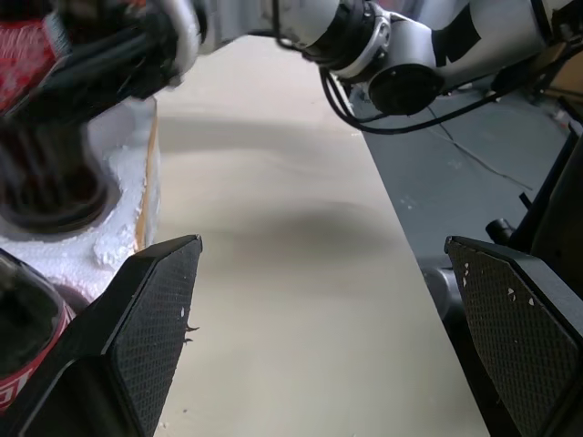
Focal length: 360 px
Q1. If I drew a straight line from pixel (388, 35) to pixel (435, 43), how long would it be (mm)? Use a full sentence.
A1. Pixel (435, 43) lies at a distance from pixel (388, 35) of about 45 mm.

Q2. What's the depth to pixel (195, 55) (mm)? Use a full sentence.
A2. Pixel (195, 55) lies at roughly 222 mm from the camera.

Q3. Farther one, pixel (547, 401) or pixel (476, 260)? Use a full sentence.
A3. In terms of distance to the camera, between pixel (547, 401) and pixel (476, 260) the larger belongs to pixel (476, 260).

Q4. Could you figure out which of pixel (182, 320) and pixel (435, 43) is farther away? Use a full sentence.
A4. Comparing pixel (182, 320) with pixel (435, 43), the object at greater depth is pixel (435, 43).

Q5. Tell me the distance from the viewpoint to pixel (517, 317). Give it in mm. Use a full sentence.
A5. Pixel (517, 317) sits 71 mm from the camera.

